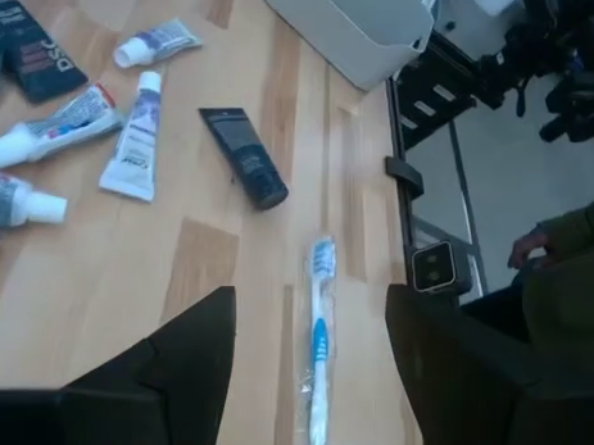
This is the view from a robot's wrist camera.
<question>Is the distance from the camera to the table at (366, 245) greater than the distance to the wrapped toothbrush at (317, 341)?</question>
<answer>yes</answer>
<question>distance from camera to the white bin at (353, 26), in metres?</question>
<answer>0.480 metres</answer>
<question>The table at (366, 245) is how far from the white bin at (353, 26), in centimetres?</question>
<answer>25.7 centimetres</answer>
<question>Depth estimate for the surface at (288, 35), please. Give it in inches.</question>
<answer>19.5 inches</answer>
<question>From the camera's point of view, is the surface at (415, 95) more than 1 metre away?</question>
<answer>no</answer>
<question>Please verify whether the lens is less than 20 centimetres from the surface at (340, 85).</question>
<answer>no</answer>
